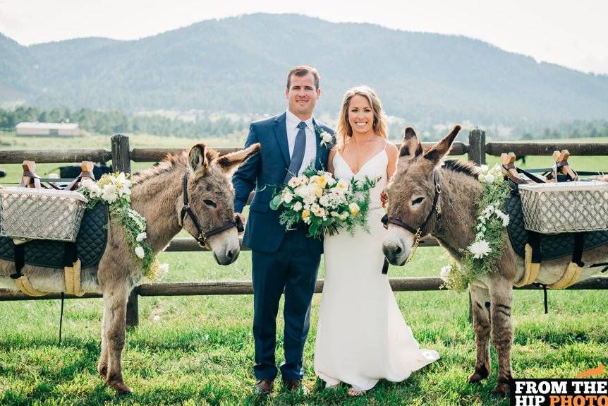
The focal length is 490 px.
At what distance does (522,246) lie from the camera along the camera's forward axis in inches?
160

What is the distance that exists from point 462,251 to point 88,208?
125 inches

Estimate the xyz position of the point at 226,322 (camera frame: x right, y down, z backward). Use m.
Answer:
(-0.98, 1.50, -6.14)

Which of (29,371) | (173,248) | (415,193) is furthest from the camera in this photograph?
(173,248)

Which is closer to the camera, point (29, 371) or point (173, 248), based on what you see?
point (29, 371)

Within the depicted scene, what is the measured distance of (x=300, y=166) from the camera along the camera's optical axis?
13.5ft

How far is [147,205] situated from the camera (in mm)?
4256

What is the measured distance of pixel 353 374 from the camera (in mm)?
4248

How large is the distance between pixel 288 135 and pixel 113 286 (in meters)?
1.94

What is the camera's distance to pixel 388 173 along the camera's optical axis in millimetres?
4140

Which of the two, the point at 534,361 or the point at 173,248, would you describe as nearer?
the point at 534,361

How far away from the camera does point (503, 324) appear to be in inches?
156

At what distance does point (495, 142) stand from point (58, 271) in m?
4.79

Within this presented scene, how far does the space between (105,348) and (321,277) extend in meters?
4.65

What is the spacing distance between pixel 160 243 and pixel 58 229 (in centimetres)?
82

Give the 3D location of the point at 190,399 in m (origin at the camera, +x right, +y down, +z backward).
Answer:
(-0.95, 1.63, -4.05)

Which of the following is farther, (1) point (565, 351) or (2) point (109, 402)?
(1) point (565, 351)

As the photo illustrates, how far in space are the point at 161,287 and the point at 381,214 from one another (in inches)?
111

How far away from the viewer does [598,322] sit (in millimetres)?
5746

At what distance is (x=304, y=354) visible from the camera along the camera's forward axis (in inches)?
194

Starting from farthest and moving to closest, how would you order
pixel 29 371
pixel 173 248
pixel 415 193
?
pixel 173 248 → pixel 29 371 → pixel 415 193

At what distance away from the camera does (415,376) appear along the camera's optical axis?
4436 millimetres

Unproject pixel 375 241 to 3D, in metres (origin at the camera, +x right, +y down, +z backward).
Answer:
(0.61, 0.33, -4.17)
